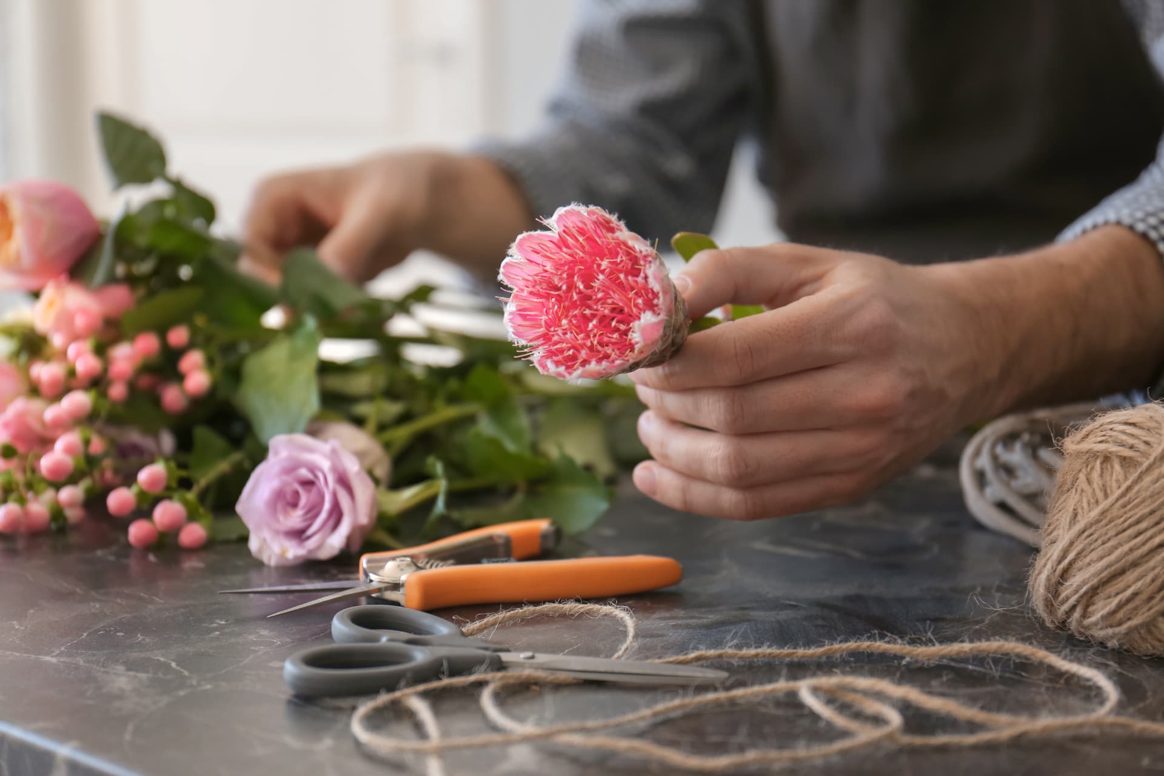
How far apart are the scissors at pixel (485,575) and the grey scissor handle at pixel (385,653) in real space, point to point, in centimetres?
7.8
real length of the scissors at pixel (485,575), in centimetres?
18.1
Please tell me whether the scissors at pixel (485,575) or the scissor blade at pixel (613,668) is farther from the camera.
scissors
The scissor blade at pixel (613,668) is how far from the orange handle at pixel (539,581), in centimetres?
9.2
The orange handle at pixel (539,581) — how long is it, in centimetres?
11.0
